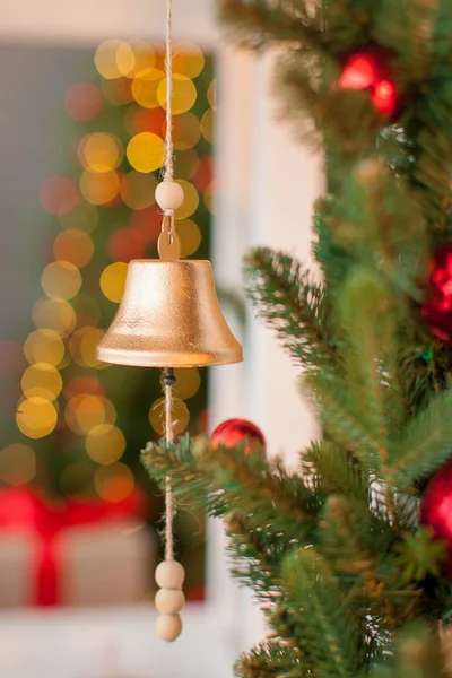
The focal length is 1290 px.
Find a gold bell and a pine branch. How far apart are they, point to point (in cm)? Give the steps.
Gold bell: pixel (170, 319), depth: about 67.2 cm
Pine branch: pixel (290, 305), depth: about 56.9 cm
Difference in the image plane: about 5.8 cm
Depth difference = 67.2 - 56.9 = 10.3 cm
Straight-line distance = sqrt(difference in the image plane^2 + depth difference^2) = sqrt(5.8^2 + 10.3^2) = 11.8 cm
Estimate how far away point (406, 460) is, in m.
0.493
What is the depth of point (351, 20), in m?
0.557
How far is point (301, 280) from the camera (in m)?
0.571
